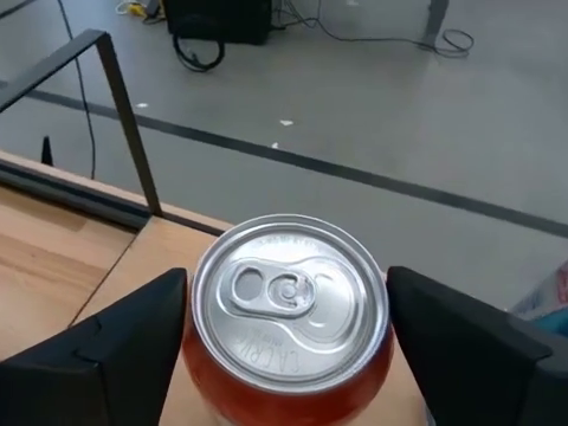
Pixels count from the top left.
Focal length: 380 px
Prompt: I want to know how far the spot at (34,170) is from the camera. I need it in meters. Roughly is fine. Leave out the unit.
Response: 0.34

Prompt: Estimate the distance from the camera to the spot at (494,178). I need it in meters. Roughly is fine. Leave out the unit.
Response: 1.59

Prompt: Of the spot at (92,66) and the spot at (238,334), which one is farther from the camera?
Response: spot at (92,66)

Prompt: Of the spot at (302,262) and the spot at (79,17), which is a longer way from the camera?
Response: spot at (79,17)

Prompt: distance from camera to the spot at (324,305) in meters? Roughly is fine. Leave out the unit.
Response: 0.10

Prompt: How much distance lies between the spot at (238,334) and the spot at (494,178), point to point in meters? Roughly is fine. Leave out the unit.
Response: 1.72

